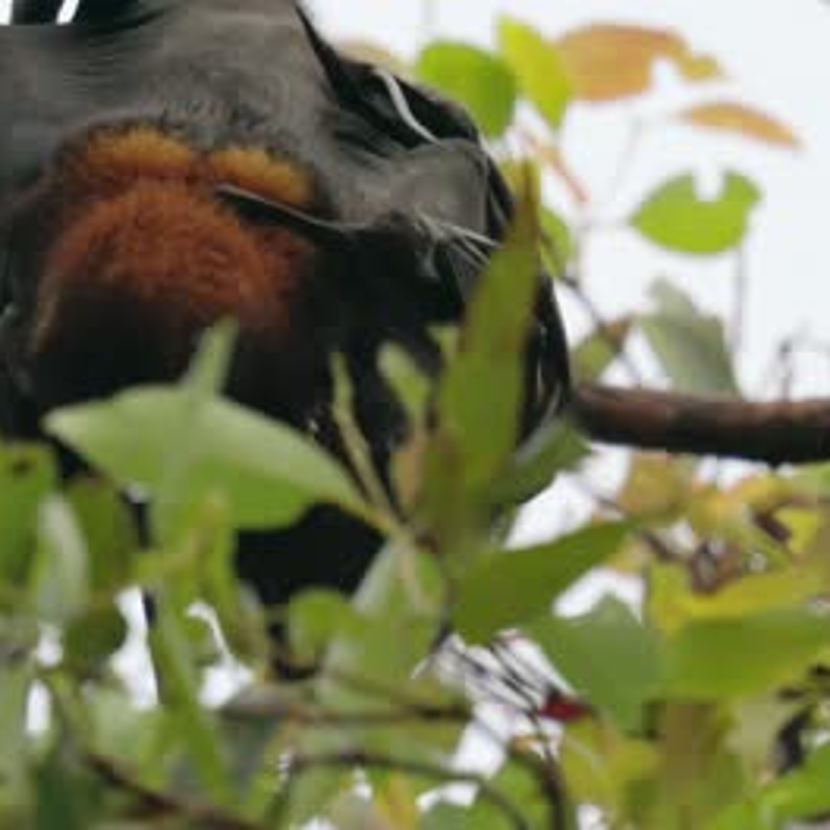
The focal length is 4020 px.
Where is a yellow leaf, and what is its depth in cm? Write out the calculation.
Location: (627, 58)
Endpoints: (564, 58), (715, 61)
Size in the image = √((715 - 564)² + (61 - 58)²) = 151 px
Physical size ≈ 5.8 cm
Depth = focal length · physical size / size in the image = 4020 · 5.8 / 151 = 154.4 cm
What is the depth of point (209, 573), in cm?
84.0
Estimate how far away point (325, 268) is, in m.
1.231
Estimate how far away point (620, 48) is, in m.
1.546
